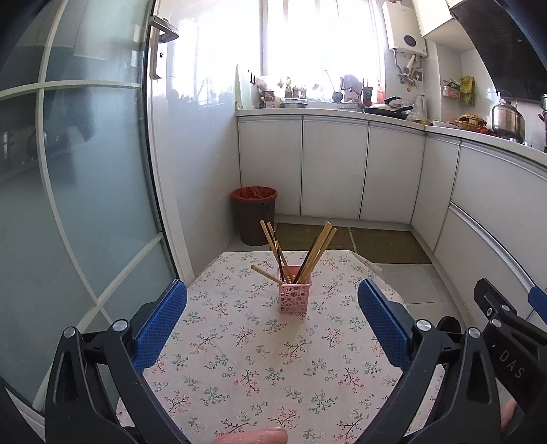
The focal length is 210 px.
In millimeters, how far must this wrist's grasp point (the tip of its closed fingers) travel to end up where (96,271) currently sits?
343

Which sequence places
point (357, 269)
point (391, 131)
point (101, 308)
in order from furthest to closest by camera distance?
point (391, 131) > point (357, 269) > point (101, 308)

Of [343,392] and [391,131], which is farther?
[391,131]

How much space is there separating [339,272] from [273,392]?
0.406m

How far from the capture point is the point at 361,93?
4.303ft

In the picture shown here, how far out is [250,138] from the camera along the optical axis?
3.965 ft

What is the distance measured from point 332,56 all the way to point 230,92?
110.2 cm

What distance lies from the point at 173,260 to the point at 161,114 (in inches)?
14.71

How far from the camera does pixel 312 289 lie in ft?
1.816

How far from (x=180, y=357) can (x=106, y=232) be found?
0.296 m

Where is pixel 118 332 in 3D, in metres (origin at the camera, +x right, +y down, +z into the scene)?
(-0.061, 0.043, 0.058)

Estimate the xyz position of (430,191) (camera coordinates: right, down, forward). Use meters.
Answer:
(0.929, -0.190, 0.985)

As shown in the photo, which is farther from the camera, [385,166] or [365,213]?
[365,213]

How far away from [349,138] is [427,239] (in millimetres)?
765

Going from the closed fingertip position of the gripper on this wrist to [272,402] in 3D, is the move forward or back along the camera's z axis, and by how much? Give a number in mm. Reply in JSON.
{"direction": "forward", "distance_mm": 146}

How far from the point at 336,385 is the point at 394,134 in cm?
126.7

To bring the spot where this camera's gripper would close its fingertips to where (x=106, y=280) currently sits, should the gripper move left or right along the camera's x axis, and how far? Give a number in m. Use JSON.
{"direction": "left", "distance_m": 0.311}

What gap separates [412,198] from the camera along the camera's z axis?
117.8 centimetres

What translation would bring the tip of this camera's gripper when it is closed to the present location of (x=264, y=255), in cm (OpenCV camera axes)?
(-2.9, 7.1, 56.5)

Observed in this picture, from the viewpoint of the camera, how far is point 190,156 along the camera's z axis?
0.750 m

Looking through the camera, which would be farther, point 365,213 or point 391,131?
point 365,213

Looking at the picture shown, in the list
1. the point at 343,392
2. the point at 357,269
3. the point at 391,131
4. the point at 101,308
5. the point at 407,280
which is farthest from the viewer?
the point at 391,131

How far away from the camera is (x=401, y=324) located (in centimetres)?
6.8

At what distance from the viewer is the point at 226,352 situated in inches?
14.83

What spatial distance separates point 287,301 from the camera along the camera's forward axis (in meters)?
0.466

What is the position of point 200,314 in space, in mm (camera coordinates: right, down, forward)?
(-183, 227, 471)

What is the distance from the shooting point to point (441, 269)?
85.6 centimetres
